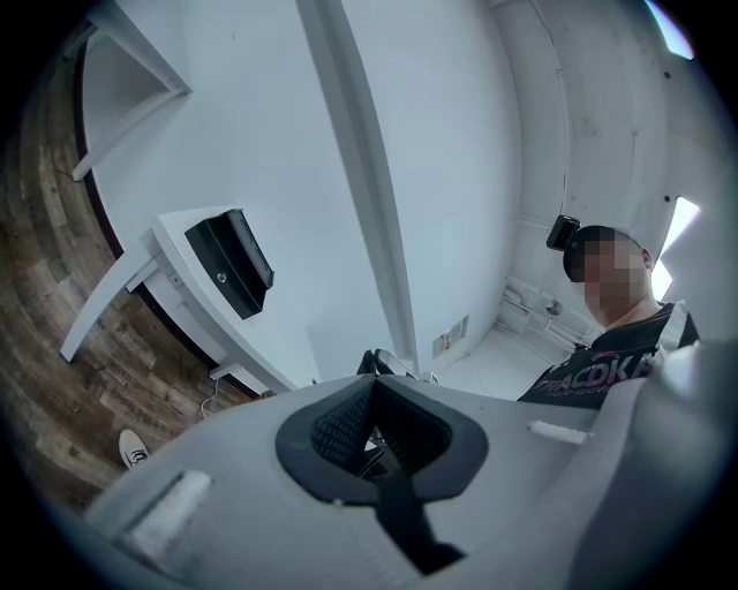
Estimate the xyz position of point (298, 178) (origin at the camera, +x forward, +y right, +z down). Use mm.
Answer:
(690, -338, -536)

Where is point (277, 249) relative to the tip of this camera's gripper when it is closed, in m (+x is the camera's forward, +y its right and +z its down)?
(0.680, -0.470, -0.269)

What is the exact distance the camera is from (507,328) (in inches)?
110.29

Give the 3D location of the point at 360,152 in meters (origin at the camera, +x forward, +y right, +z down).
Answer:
(0.748, -0.053, -0.719)

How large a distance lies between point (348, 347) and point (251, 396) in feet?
3.039

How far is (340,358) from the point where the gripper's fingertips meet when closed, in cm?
136.2

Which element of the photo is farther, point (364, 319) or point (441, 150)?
point (364, 319)

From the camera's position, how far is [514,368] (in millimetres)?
2434

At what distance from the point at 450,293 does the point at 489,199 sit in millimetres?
910

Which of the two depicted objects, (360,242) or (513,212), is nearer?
(360,242)

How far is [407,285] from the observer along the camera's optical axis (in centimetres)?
116.6

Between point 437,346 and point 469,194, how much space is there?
1.594m

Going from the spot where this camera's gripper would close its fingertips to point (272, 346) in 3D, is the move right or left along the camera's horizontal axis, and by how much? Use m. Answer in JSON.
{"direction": "left", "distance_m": 0.297}

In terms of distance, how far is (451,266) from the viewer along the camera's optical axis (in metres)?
1.339

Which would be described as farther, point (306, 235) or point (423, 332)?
point (423, 332)

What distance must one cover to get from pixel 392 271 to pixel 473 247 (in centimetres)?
82.9

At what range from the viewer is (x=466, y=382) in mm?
2538

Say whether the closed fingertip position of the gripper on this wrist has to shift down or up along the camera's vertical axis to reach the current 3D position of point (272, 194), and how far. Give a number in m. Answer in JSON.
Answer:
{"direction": "up", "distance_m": 0.505}

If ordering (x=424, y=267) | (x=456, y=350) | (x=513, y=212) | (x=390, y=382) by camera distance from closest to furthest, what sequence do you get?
(x=390, y=382) < (x=424, y=267) < (x=513, y=212) < (x=456, y=350)

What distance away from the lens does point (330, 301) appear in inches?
42.32

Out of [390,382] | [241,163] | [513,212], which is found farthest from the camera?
[513,212]

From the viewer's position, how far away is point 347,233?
3.068 ft

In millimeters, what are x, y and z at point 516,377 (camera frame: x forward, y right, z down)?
(2335, 2537, 1483)

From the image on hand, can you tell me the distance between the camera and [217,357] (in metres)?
0.845

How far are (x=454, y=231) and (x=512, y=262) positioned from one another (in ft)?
5.779

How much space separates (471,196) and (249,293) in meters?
1.460

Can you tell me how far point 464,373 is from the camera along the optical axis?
8.627 ft
